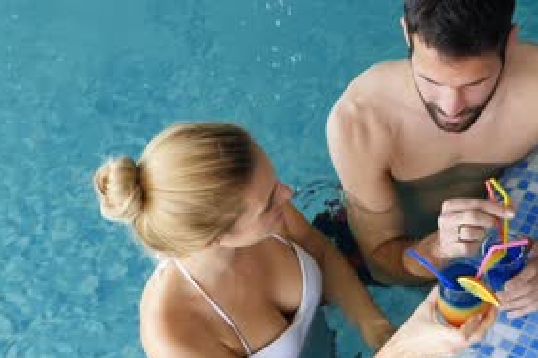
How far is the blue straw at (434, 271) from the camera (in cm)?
208.0
